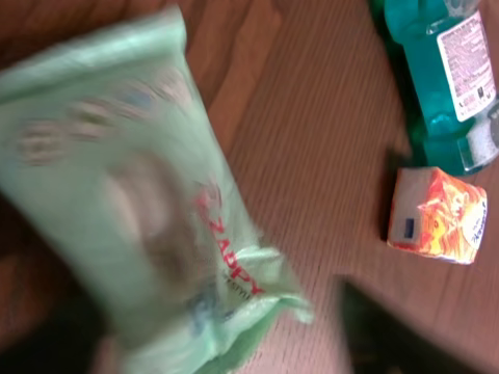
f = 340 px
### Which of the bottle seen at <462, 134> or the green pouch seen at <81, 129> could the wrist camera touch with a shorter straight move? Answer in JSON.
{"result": "the green pouch"}

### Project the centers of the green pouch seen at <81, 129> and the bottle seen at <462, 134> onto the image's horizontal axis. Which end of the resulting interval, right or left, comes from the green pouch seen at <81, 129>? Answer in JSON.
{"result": "left"}

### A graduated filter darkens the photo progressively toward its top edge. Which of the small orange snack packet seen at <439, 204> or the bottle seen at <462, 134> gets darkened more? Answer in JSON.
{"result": "the bottle"}

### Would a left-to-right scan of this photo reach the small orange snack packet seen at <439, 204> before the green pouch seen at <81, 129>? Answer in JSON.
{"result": "no"}

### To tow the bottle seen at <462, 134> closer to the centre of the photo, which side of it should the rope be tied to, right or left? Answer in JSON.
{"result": "left"}

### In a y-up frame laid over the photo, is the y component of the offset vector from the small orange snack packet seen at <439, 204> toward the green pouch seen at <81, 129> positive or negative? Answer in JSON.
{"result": "positive"}

